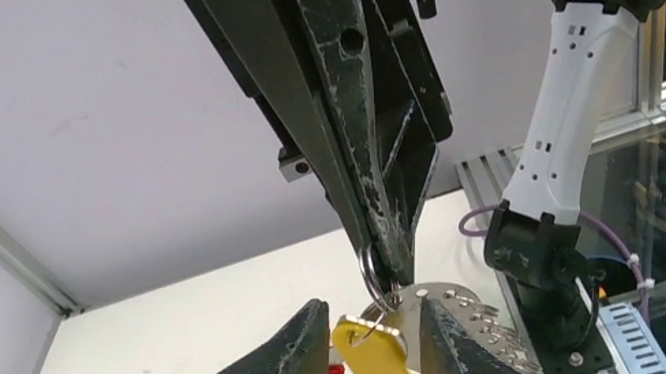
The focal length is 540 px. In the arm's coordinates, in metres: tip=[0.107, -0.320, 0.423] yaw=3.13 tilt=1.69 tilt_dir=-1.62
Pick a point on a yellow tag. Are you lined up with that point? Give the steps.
Yellow tag: pixel (373, 356)
Going straight down, the gripper lands at: (407, 367)
Offset right in the image: about -0.011 m
Offset up in the image: about 0.006 m
Image right, in the arm's axes = (cos(yaw), sin(yaw)) = (cos(3.13), sin(3.13)) = (-1.000, 0.012)
Image up, in the arm's axes = (-sin(yaw), cos(yaw)) = (-0.012, -1.000)
Move = offset right * image right + offset up * image up = -0.011 * (-1.000, 0.012) + 0.006 * (-0.012, -1.000) = (0.011, -0.006) m
Target = tip + move = (0.107, -0.320) + (0.011, -0.006) = (0.118, -0.326) m
Distance to move = sqrt(0.011^2 + (-0.006)^2) = 0.013 m
Lined up (within 0.02 m)? 0.013 < 0.02, so yes
